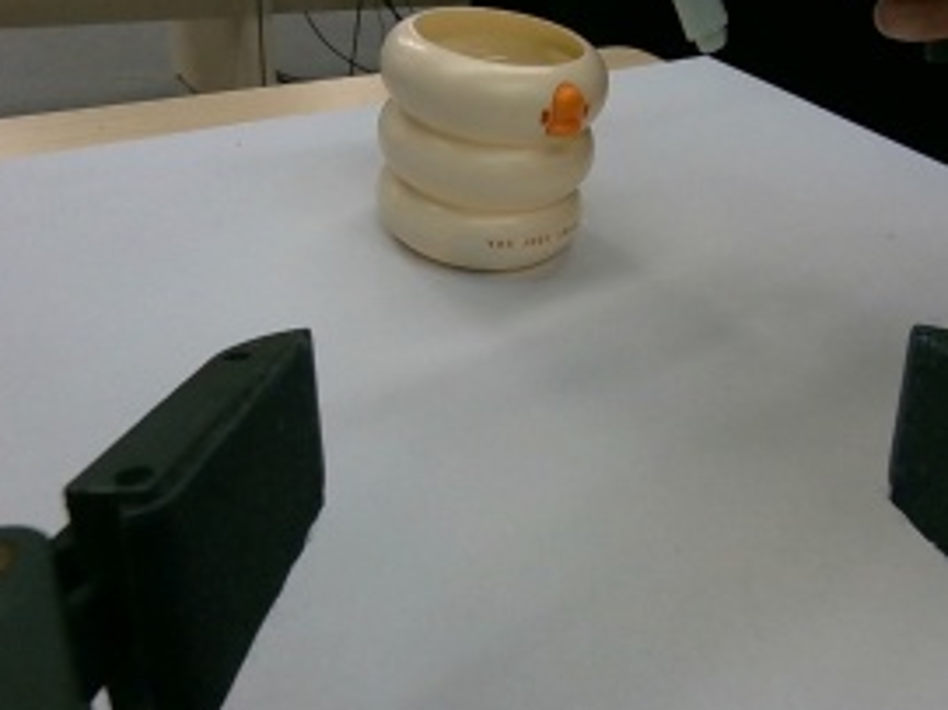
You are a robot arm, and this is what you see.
Edge to edge, the cup spans 96 mm.
